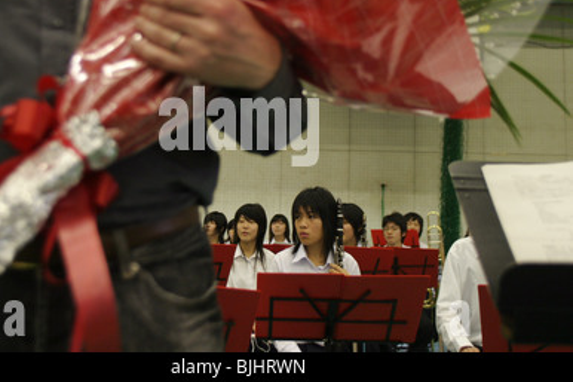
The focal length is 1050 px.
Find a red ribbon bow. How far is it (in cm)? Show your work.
Position in the image: (61, 229)
Endpoints: (23, 101), (70, 348)
Size in pixels = √((70 − 23)² + (348 − 101)²) = 251 px
Real size ≈ 28.2 cm
Depth = focal length × real size ÷ size in pixels = 1050 × 28.2 ÷ 251 = 118.0 cm
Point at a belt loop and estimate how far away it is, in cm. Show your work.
Position in the image: (125, 256)
Endpoints: (116, 231), (131, 277)
Size in pixels = √((131 − 116)² + (277 − 231)²) = 48 px
Real size ≈ 5.9 cm
Depth = focal length × real size ÷ size in pixels = 1050 × 5.9 ÷ 48 = 129.1 cm
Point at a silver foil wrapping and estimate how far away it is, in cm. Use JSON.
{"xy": [31, 196], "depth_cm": 116.2}
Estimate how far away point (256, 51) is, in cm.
126.3
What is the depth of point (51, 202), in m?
1.183
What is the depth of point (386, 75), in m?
1.282
